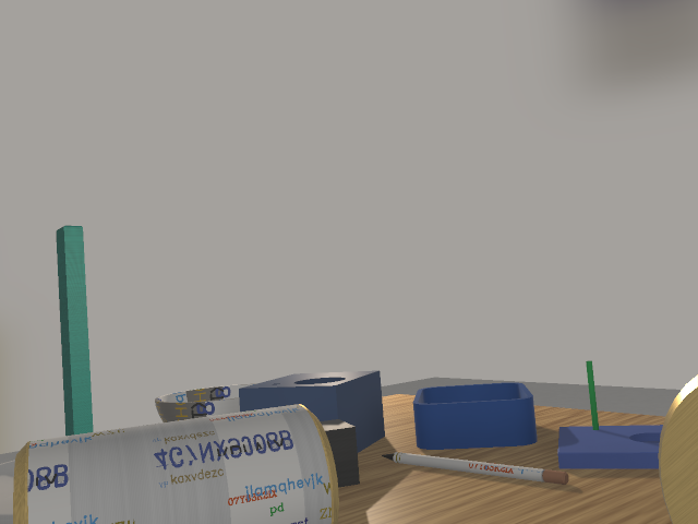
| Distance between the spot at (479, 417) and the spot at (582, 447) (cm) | 8.3 |
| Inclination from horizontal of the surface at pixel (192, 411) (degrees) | 77 |
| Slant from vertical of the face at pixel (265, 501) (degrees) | 4 |
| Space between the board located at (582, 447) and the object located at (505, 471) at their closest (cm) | 2.6 |
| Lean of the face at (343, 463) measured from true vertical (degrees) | 0 |
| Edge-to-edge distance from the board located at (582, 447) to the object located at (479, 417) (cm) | 1.6 |
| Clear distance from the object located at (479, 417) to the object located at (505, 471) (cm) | 3.8 |
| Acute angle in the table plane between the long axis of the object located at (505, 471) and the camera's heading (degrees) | 47 |
